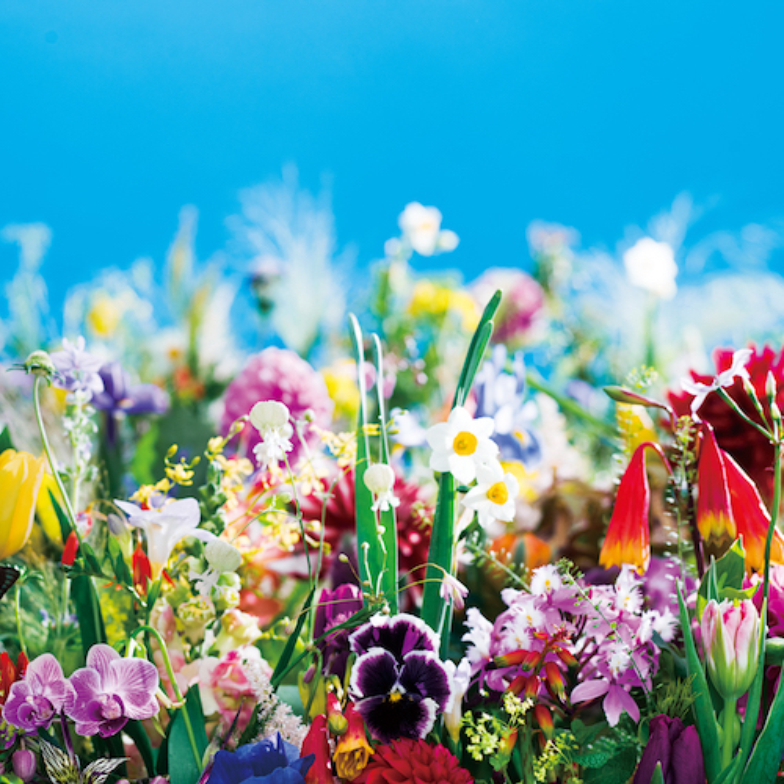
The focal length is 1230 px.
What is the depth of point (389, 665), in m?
0.67
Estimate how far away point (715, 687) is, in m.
0.67
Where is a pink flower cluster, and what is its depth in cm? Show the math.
Pixel: (573, 640)
Edge pixels: (464, 640), (671, 638)
Apparent size = √((671 - 464)² + (640 - 638)²) = 207 px
Actual size ≈ 11.5 cm
Depth = focal length × actual size / apparent size = 1230 × 11.5 / 207 = 68.3 cm
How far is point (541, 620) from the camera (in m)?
0.68
